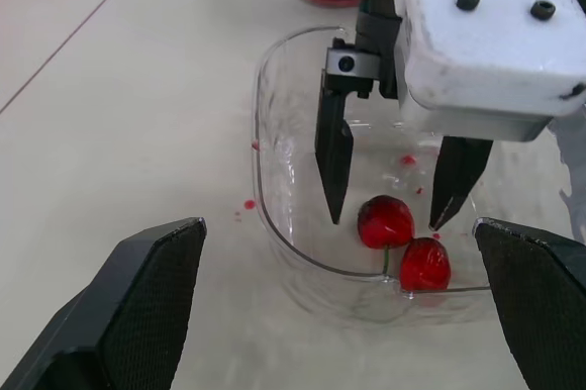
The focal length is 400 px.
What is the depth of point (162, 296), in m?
0.073
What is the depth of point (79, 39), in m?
0.331
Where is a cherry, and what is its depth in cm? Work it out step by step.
Location: (386, 221)
Endpoints: (358, 222), (413, 222)
Apparent span = 413 - 358 = 55 px
Actual span ≈ 3.0 cm
Distance = focal length × actual span / apparent span = 400 × 3.0 / 55 = 21.8 cm
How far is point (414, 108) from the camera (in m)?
0.102
